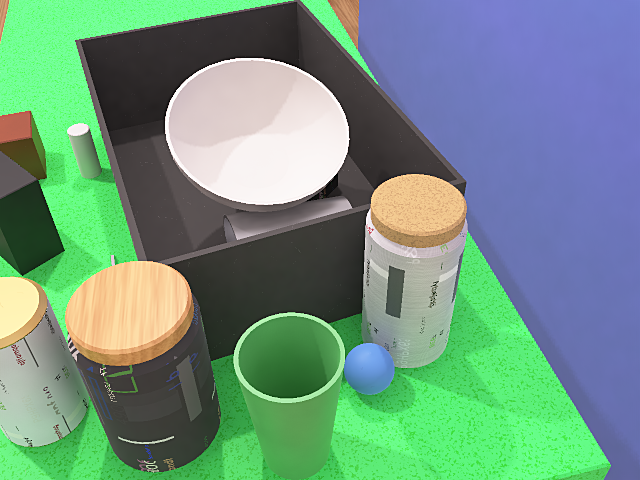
How distant is the point at (x=351, y=257) from the cup at (x=289, y=372)? Roughly is fine.
Around 4 inches
From the camera, how far is the jar at (x=145, y=364)? Roughly is fine.
Around 16 inches
Am I right that the ball at (x=369, y=368) is closer to the camera than the point at (x=153, y=92), or not? Return a boolean.
True
Does the cup at (x=289, y=372) appear deeper in the image than the point at (x=375, y=65)? Return a boolean.
False
The jar at (x=145, y=364) is how far from the point at (x=153, y=92)? Roughly is fine.
Around 19 inches
